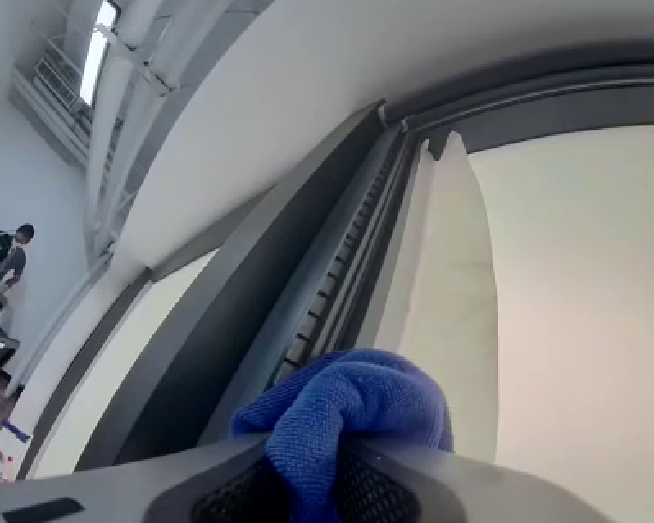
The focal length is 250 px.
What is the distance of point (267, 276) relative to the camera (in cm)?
14.6

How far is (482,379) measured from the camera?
12.2cm

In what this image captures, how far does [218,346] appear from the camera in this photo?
0.113 m

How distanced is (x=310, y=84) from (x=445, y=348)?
0.493m

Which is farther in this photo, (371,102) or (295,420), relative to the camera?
(371,102)

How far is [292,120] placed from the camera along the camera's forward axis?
49.8 cm

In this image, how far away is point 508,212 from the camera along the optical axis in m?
0.212

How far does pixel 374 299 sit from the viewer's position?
0.156 meters

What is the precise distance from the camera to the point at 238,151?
595 millimetres

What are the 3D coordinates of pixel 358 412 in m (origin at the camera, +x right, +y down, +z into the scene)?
(0.013, 0.057, 0.083)

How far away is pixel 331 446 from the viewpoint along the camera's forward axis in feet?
0.245

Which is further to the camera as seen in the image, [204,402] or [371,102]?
[371,102]

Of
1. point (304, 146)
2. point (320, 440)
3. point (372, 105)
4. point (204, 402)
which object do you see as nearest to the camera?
point (320, 440)

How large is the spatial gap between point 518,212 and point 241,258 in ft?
0.789

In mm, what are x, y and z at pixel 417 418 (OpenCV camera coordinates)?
(37, 61, 83)

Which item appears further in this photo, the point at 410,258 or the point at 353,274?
the point at 410,258

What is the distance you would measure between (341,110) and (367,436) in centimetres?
51.6

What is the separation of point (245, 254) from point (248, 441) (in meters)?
0.103

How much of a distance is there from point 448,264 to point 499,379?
107mm

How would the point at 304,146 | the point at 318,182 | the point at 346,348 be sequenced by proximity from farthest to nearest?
1. the point at 304,146
2. the point at 318,182
3. the point at 346,348

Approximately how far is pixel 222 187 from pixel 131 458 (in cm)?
73.6

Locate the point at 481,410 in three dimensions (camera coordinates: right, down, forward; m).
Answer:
(0.087, 0.077, 0.109)

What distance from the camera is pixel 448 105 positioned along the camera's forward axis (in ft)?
0.885
